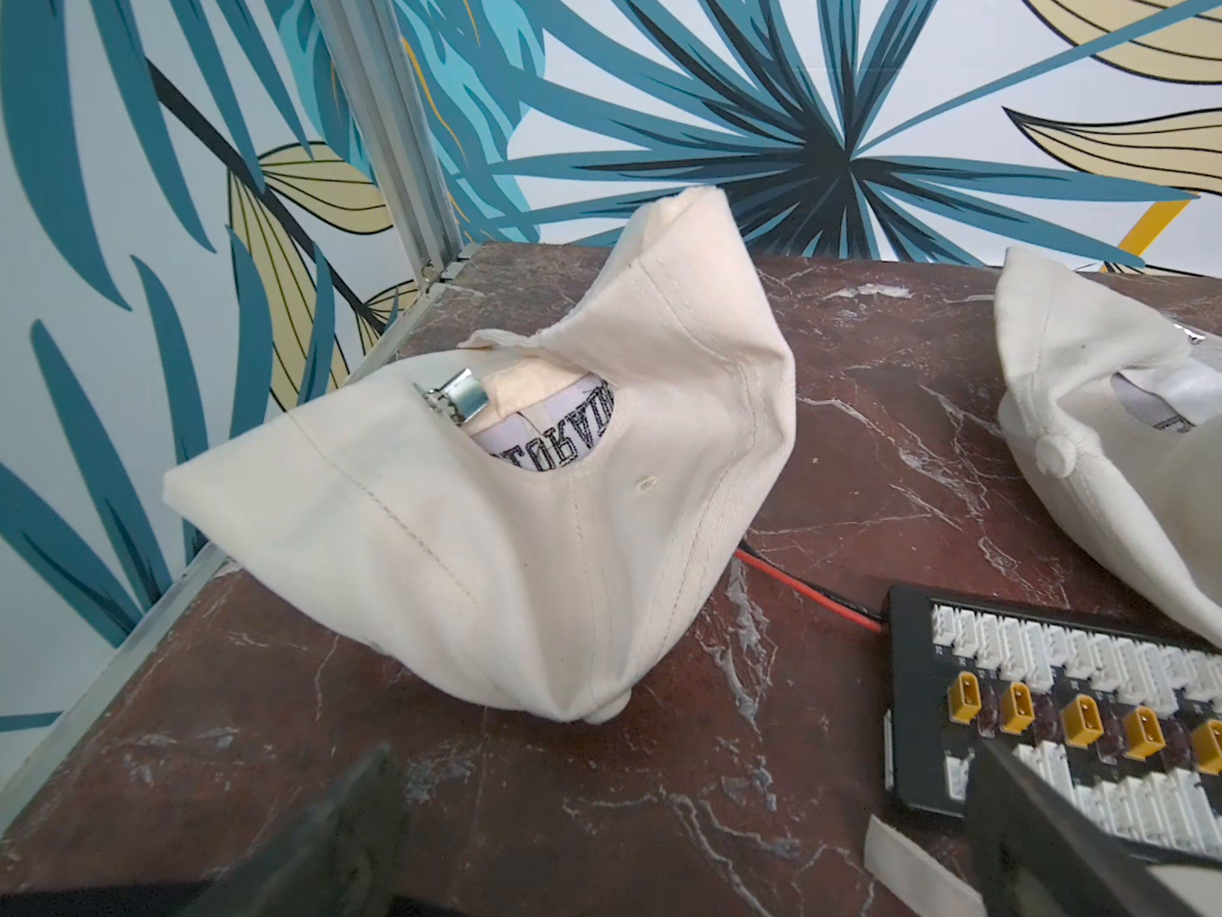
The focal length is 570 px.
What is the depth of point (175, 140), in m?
0.280
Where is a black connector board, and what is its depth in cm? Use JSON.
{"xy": [1144, 729], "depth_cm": 16.5}
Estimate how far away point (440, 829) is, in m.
0.174
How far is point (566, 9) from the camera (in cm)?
35.5
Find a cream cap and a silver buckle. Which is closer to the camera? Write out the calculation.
Cream cap: at (503, 483), depth: about 21.2 cm
Silver buckle: at (456, 397), depth: about 23.8 cm
Depths: 21.2 < 23.8
Closer: cream cap
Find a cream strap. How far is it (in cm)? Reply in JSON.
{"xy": [917, 887], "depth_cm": 15.8}
